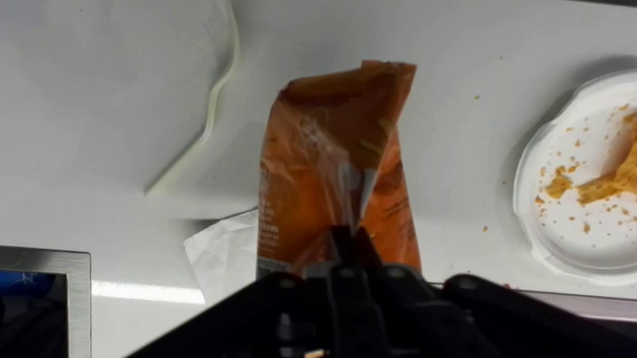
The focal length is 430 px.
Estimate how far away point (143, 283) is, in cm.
32.0
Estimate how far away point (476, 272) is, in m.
0.32
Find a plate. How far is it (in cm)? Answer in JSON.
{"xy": [579, 248], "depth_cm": 31.5}
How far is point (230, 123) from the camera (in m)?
0.29
